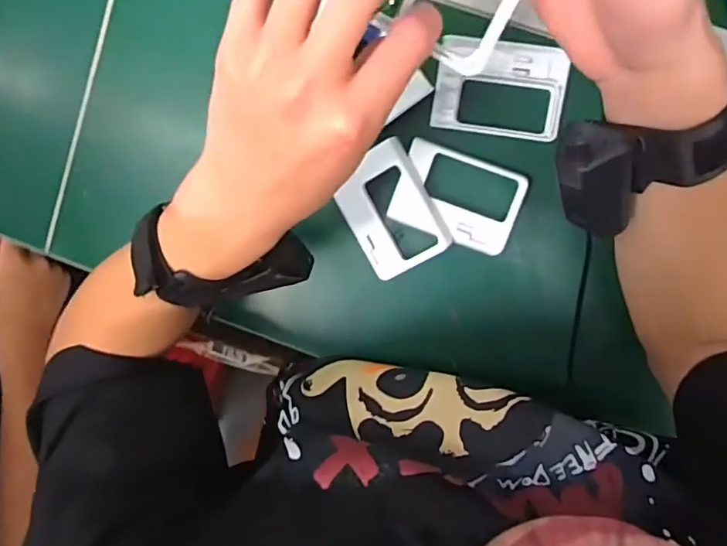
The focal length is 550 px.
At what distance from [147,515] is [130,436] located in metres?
0.056

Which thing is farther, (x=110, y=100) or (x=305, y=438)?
(x=110, y=100)

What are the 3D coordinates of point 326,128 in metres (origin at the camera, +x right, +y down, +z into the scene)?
(-0.014, -0.056, 0.215)

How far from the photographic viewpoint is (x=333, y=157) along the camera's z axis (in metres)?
0.223

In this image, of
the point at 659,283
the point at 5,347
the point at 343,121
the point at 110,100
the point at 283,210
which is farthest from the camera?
the point at 5,347

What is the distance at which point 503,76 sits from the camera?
1.373 ft

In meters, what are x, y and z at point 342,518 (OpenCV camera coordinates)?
(-0.010, 0.119, 0.266)

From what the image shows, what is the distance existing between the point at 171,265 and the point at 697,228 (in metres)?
0.297

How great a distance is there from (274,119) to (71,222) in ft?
1.141

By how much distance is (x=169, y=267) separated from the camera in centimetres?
29.6

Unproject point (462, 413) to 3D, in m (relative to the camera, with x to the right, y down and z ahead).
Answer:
(0.061, 0.086, 0.339)

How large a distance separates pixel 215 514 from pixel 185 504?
0.017 meters

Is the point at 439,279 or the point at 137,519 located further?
the point at 439,279

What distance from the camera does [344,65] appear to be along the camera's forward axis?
8.11 inches

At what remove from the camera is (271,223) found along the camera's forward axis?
0.869 feet

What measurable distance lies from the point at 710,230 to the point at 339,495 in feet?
0.827

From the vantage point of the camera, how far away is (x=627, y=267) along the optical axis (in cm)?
35.1

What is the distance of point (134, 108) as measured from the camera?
19.21 inches

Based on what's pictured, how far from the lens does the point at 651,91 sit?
0.246 m

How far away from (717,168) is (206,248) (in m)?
0.256

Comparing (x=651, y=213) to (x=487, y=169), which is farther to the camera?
(x=487, y=169)

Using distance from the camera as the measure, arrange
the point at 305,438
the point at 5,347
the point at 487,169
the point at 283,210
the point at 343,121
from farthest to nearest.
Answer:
the point at 5,347 → the point at 487,169 → the point at 305,438 → the point at 283,210 → the point at 343,121

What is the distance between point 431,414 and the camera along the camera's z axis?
0.348m
